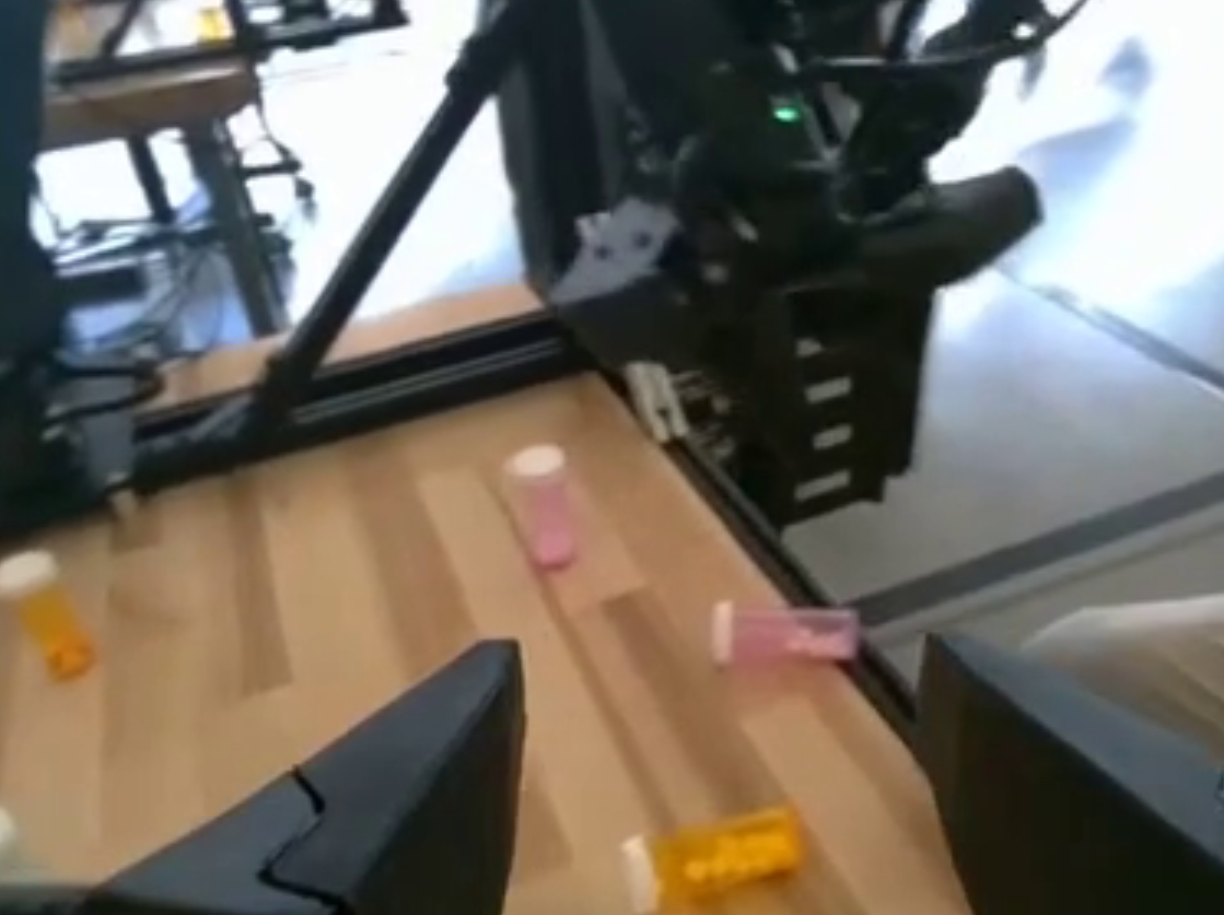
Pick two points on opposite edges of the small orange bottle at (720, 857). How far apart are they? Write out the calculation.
True size ~ 6.6 cm
Edges: (624, 879), (801, 840)
Size in pixels = sqrt((801 - 624)**2 + (879 - 840)**2) = 181 px
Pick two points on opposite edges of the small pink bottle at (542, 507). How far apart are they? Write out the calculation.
True size ~ 6.8 cm
Edges: (531, 447), (554, 569)
Size in pixels = sqrt((554 - 531)**2 + (569 - 447)**2) = 124 px
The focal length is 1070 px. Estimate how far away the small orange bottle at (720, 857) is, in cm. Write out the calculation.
Depth = focal length * true size / size in pixels = 1070 * 6.6 / 181 = 39.0 cm
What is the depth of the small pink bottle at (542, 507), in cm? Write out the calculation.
Depth = focal length * true size / size in pixels = 1070 * 6.8 / 124 = 58.7 cm
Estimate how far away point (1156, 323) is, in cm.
248.1
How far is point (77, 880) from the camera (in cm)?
42.7
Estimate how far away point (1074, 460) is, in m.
2.076
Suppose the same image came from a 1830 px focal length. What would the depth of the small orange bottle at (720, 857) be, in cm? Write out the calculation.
Depth = focal length * true size / size in pixels = 1830 * 6.6 / 181 = 66.7 cm
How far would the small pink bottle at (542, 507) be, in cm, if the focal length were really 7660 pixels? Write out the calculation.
Depth = focal length * true size / size in pixels = 7660 * 6.8 / 124 = 420.1 cm
